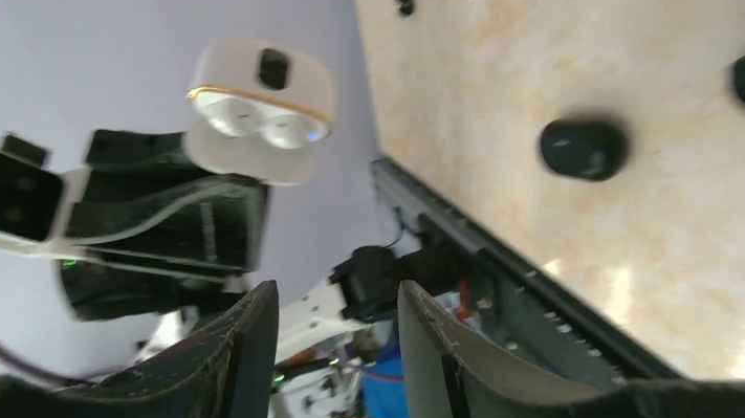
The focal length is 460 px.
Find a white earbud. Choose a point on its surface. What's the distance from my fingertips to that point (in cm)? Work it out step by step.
Where the fingertips would meet: at (339, 287), depth ≈ 14.9 cm
White earbud: at (232, 114), depth ≈ 16.6 cm
Forward = object depth − fingertip depth = 16.6 − 14.9 = 1.7 cm
Right of the fingertips ≈ -4.0 cm
Down from the fingertips ≈ -6.1 cm
Total distance = √(forward² + right² + down²) = √(1.7² + (-4.0)² + (-6.1)²) = 7.5 cm
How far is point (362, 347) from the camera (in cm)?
99.6
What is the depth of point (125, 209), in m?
0.224
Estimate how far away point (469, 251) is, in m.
0.526
